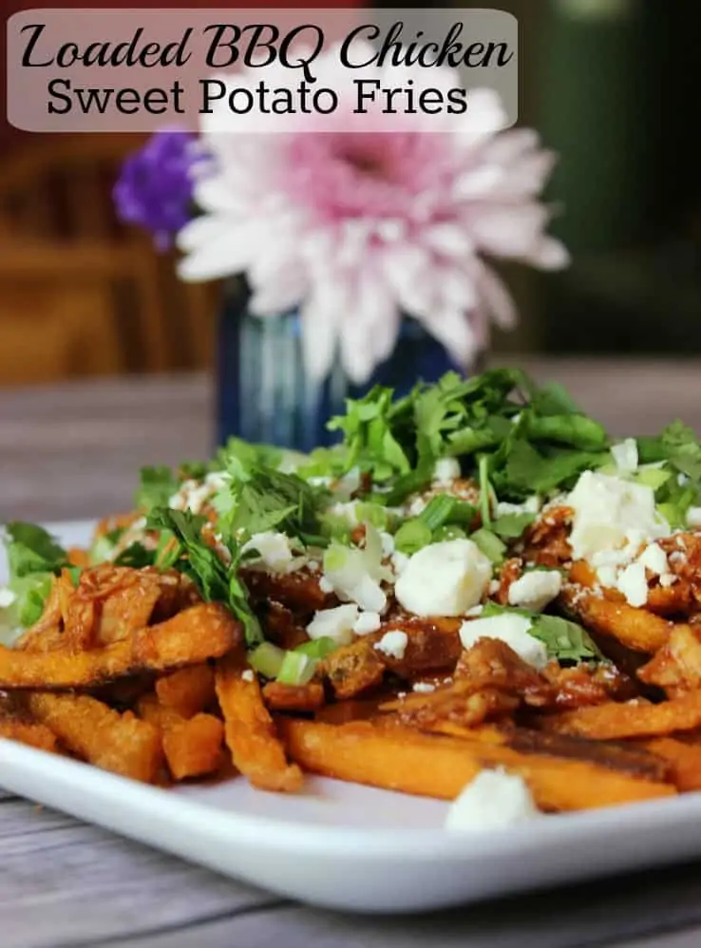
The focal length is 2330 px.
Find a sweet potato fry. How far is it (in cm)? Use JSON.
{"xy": [454, 765], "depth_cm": 44.4}
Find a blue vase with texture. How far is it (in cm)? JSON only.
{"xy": [285, 382], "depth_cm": 73.9}
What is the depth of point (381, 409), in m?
0.566
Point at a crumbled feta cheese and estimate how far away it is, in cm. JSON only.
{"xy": [611, 514], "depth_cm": 50.9}
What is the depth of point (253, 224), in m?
0.713
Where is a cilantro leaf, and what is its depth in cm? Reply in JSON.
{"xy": [207, 566], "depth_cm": 49.6}
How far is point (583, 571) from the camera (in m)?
0.508
